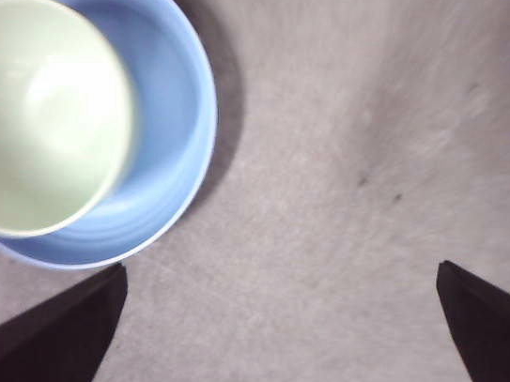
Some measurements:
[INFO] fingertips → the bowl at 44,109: 24.7 centimeters
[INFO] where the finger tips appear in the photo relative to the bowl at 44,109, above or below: below
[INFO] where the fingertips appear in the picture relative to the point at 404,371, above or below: above
